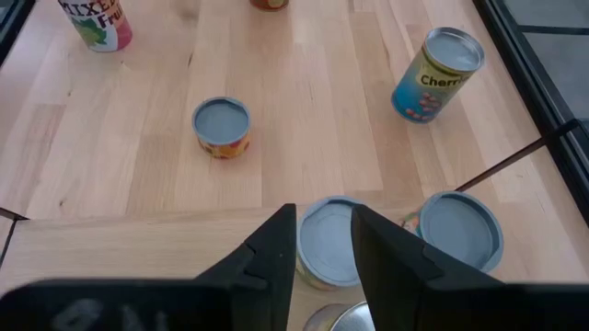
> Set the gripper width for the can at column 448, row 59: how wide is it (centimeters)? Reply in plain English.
To grasp the can at column 448, row 59, the gripper must open about 6.4 cm.
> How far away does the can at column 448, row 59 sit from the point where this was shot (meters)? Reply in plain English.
The camera is separated from the can at column 448, row 59 by 0.320 m.
